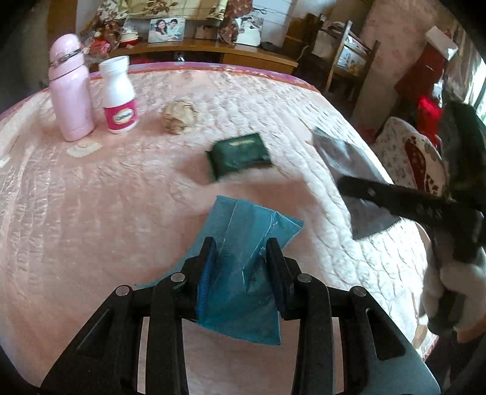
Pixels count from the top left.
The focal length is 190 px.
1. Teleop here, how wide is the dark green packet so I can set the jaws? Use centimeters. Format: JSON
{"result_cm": 3.9}
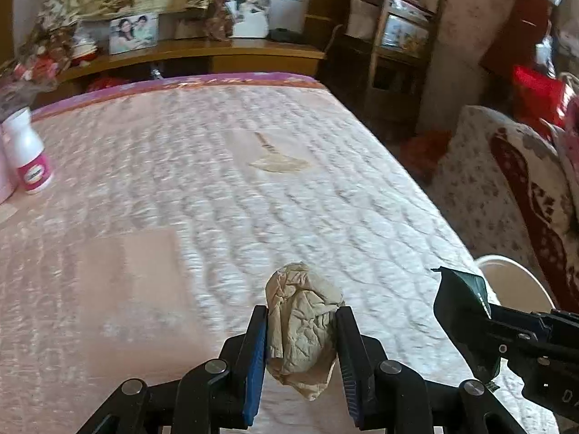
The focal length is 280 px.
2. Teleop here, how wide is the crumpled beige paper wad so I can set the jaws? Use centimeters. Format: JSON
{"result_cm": 2.5}
